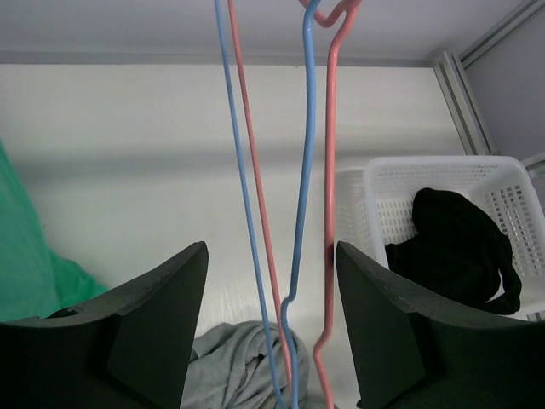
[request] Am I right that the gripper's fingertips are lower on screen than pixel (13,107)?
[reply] Yes.
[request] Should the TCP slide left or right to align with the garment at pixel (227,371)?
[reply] Left, judging by the image.
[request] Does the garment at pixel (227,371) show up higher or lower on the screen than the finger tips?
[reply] The garment at pixel (227,371) is lower in the shot.
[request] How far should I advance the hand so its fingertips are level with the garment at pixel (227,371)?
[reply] 3.0 cm more.
